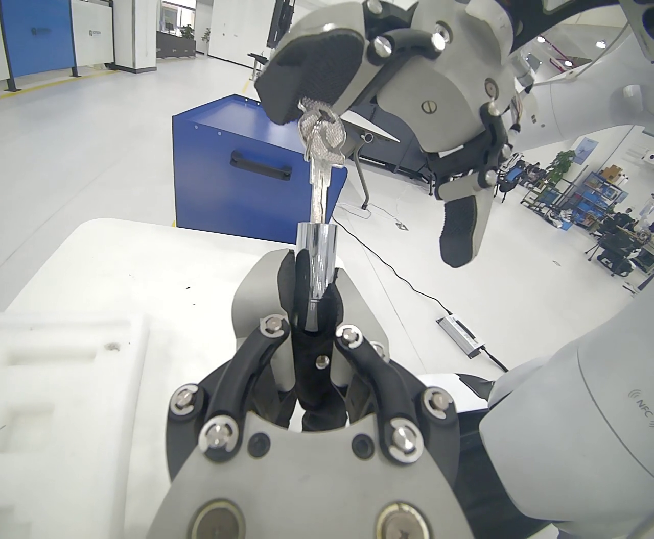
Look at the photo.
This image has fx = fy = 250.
camera depth of the point at column 72, row 70 ... 3.25 m
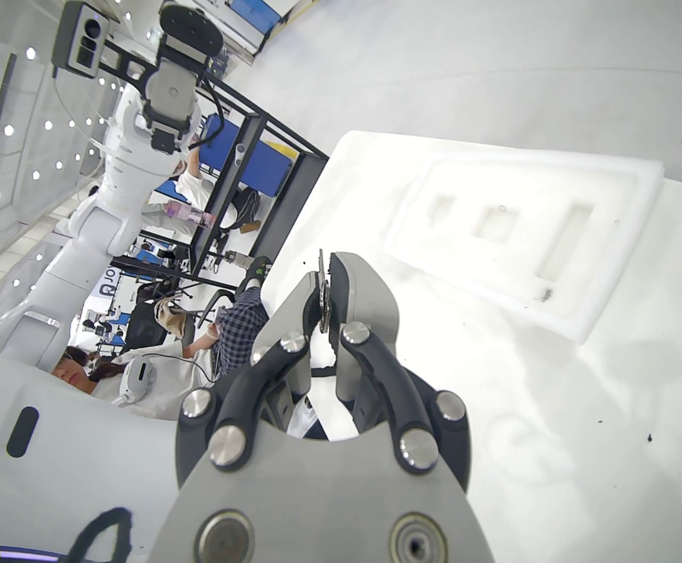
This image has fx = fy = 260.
camera depth of the point at column 115, row 463 ... 0.34 m
